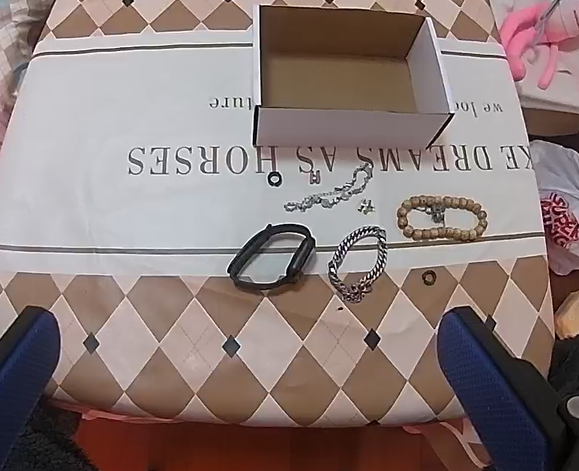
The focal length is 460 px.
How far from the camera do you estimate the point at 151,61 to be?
0.45 metres

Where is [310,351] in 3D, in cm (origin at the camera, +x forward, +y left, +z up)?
(38.2, -1.9, -9.9)

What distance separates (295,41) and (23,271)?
1.156 feet

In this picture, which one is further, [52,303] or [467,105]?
[467,105]

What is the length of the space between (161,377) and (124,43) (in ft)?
1.14

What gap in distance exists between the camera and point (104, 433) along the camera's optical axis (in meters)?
0.72

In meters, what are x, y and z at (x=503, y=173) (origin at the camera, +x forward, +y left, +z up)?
(0.453, -0.231, 0.060)

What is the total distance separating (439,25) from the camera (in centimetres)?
50.2

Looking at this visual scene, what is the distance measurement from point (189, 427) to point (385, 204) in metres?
0.55

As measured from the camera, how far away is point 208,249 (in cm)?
39.8

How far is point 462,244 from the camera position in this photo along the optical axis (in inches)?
16.72

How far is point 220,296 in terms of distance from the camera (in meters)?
0.39

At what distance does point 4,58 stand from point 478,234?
557 millimetres

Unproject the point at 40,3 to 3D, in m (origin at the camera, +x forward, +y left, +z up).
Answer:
(0.479, 0.322, 0.296)

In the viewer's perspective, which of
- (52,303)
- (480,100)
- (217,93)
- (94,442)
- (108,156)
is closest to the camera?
(52,303)

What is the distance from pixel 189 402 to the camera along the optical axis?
35.9 centimetres

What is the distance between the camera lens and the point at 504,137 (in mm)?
466

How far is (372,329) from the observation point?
0.39m

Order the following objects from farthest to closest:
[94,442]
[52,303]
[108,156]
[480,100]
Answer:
[94,442], [480,100], [108,156], [52,303]

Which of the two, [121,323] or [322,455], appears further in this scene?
[322,455]

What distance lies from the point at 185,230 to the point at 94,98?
17.4 cm

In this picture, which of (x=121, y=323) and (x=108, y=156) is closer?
(x=121, y=323)

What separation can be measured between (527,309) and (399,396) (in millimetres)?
158
